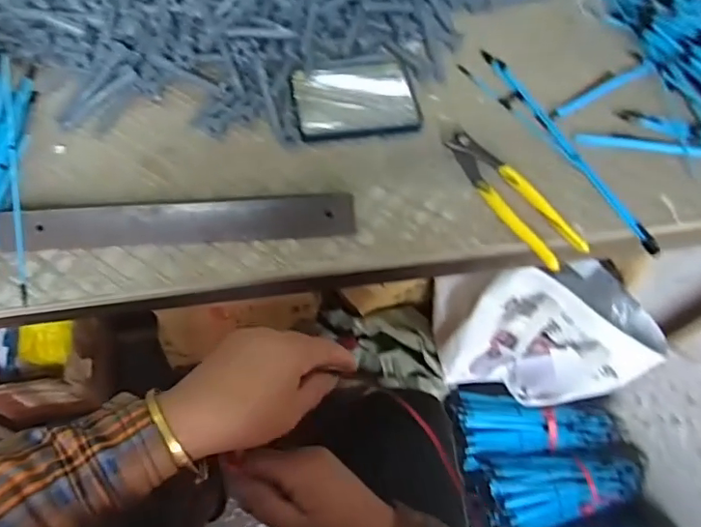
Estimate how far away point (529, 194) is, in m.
0.50
